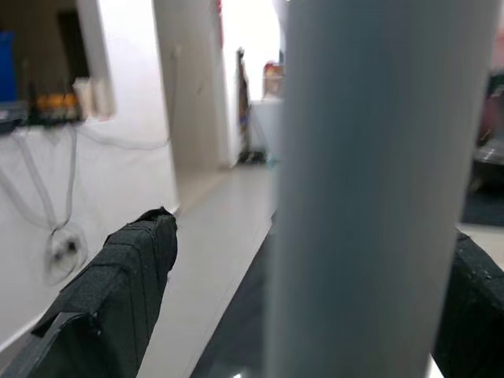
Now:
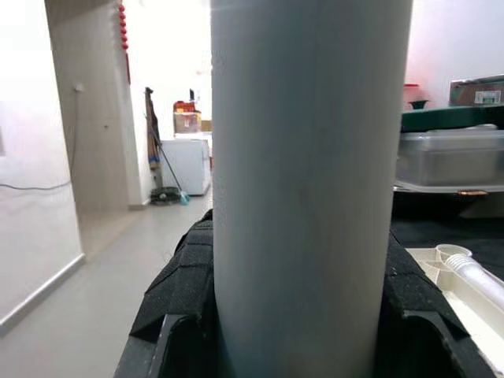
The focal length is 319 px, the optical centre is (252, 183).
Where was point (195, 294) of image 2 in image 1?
on the gripper
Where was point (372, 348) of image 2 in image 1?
on the gripper
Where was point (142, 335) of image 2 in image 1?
on the gripper
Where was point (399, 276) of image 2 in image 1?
on the gripper
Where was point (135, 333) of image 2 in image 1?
on the gripper
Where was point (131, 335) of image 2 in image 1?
on the gripper
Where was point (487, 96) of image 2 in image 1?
out of view
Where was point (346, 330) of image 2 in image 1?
on the gripper
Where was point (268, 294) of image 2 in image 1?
out of view
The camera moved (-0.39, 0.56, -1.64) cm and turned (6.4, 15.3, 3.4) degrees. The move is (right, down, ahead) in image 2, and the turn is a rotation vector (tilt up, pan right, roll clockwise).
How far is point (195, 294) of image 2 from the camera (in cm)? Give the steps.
Same point in image 1: it moves with the camera, so can't triangulate
Depth by eye ≈ 6.1 cm
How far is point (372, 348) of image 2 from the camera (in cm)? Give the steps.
Same point in image 1: it moves with the camera, so can't triangulate
Depth by eye ≈ 6.2 cm
